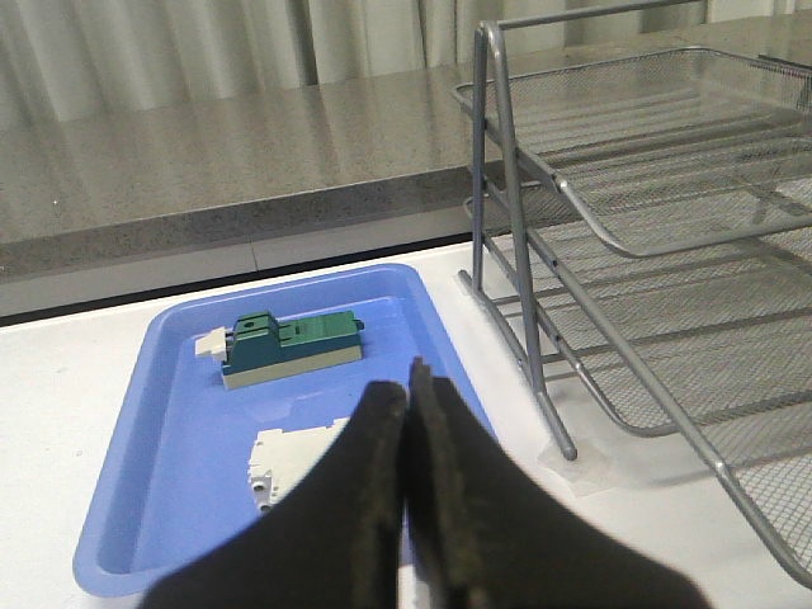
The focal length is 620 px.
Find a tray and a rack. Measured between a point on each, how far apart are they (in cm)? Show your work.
Tray: pixel (173, 497), depth ≈ 44.2 cm
Rack: pixel (652, 279), depth ≈ 57.2 cm
Offset in the image plane ≈ 41.9 cm
Depth offset = 57.2 − 44.2 = 13.0 cm
Distance = √(offset in the image plane² + depth offset²) = √(41.9² + 13.0²) = 43.9 cm
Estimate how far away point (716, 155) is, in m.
0.493
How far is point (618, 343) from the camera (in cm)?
32.2
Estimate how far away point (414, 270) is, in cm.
63.6
